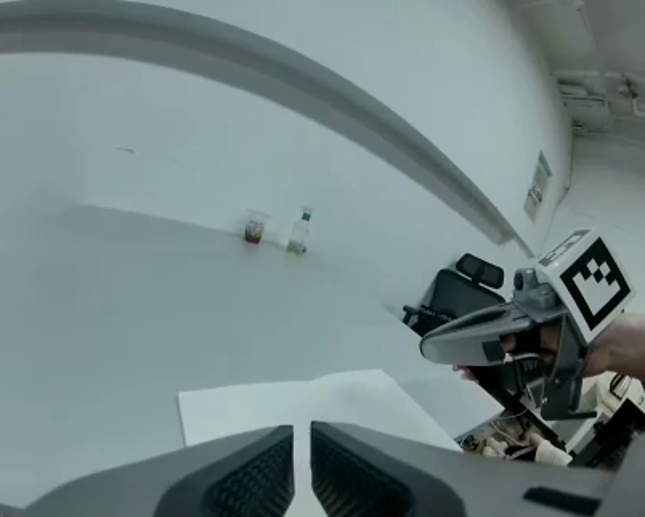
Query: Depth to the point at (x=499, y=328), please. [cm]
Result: That's 17.8 centimetres.
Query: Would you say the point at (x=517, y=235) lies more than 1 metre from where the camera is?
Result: Yep
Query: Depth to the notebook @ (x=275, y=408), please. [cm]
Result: The depth is 20.9 centimetres.
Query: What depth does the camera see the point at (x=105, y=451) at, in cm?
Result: Maybe 9.7 centimetres.
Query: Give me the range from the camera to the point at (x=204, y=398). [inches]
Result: I'd say 7.3 inches.
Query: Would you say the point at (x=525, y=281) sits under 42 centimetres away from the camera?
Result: Yep
